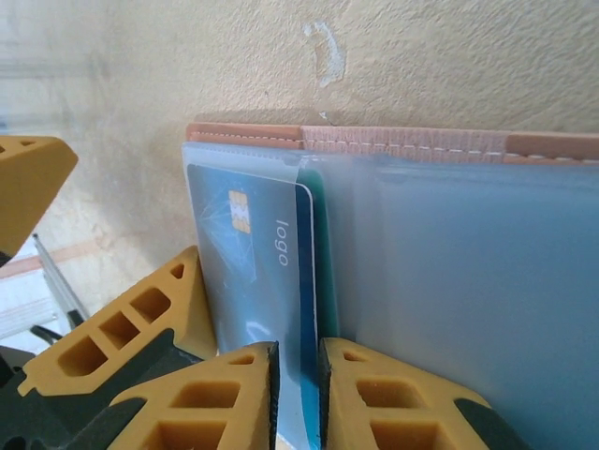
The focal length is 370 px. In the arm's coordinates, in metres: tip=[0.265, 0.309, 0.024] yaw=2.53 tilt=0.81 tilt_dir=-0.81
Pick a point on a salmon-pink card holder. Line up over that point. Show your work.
Salmon-pink card holder: at (402, 140)
Going straight down, the gripper lands at: (304, 353)
Error right in the picture ≈ 0.018 m
Error up in the picture ≈ 0.054 m
Picture right, in the arm's axes = (cos(yaw), sin(yaw)) = (cos(2.53), sin(2.53)) = (-0.819, 0.574)
Picture up, in the arm's axes = (-sin(yaw), cos(yaw)) = (-0.574, -0.819)
Move = error right × picture right + error up × picture up = 0.018 × (-0.819, 0.574) + 0.054 × (-0.574, -0.819) = (-0.046, -0.034) m
Target = tip + move = (0.265, 0.309) + (-0.046, -0.034) = (0.219, 0.275) m
Length of the move = √((-0.046)² + (-0.034)²) = 0.057 m
Lined up already (within 0.02 m)? 0.057 ≥ 0.02, so no
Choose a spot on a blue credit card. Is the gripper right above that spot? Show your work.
Blue credit card: at (254, 272)
Going straight down, the gripper lands at: (304, 353)
Error right in the picture ≈ -0.019 m
Error up in the picture ≈ 0.016 m
Picture right, in the arm's axes = (cos(yaw), sin(yaw)) = (cos(2.53), sin(2.53)) = (-0.819, 0.574)
Picture up, in the arm's axes = (-sin(yaw), cos(yaw)) = (-0.574, -0.819)
Move = error right × picture right + error up × picture up = -0.019 × (-0.819, 0.574) + 0.016 × (-0.574, -0.819) = (0.006, -0.024) m
Target = tip + move = (0.265, 0.309) + (0.006, -0.024) = (0.271, 0.285) m
Length of the move = √(0.006² + (-0.024)²) = 0.025 m
Lined up (within 0.02 m)? 0.025 ≥ 0.02, so no
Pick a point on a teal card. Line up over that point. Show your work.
Teal card: at (321, 254)
Going straight down, the gripper lands at: (304, 353)
Error right in the picture ≈ 0.003 m
Error up in the picture ≈ 0.028 m
Picture right, in the arm's axes = (cos(yaw), sin(yaw)) = (cos(2.53), sin(2.53)) = (-0.819, 0.574)
Picture up, in the arm's axes = (-sin(yaw), cos(yaw)) = (-0.574, -0.819)
Move = error right × picture right + error up × picture up = 0.003 × (-0.819, 0.574) + 0.028 × (-0.574, -0.819) = (-0.019, -0.021) m
Target = tip + move = (0.265, 0.309) + (-0.019, -0.021) = (0.246, 0.288) m
Length of the move = √((-0.019)² + (-0.021)²) = 0.028 m
Lined up already (within 0.02 m)? 0.028 ≥ 0.02, so no
